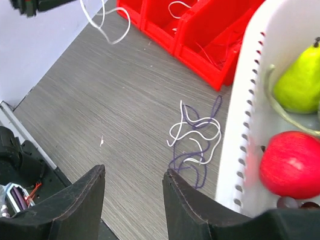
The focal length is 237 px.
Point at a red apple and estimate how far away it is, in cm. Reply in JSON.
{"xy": [296, 162], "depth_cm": 24.4}
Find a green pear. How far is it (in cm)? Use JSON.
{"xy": [302, 75], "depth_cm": 27.9}
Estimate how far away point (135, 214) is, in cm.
37.9
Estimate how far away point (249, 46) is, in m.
0.238
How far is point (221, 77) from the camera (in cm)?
35.6
